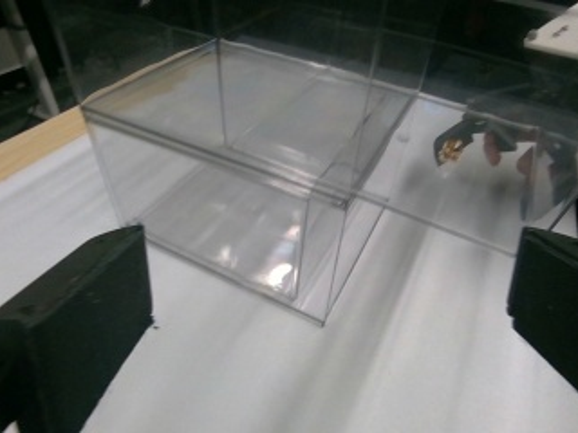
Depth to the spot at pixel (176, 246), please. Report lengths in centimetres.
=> 32.4 centimetres.
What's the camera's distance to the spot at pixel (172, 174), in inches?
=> 10.4 inches.
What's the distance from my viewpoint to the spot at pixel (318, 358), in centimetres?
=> 26.0 centimetres.
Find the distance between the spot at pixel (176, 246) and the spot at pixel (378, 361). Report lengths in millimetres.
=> 180 millimetres.
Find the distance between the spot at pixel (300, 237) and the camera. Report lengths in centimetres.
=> 24.1 centimetres.
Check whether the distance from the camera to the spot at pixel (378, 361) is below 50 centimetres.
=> Yes.
